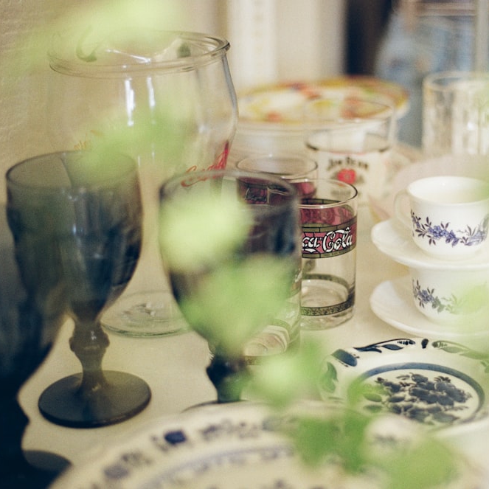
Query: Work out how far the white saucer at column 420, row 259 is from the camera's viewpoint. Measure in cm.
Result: 87.9 cm
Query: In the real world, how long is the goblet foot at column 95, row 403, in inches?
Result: 3.0 in
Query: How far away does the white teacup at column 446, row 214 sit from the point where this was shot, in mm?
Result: 865 mm
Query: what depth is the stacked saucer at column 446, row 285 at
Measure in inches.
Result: 34.6 in
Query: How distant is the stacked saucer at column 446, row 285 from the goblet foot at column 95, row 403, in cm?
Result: 28.0 cm
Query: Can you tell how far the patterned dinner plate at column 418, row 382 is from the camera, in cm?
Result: 82.4 cm
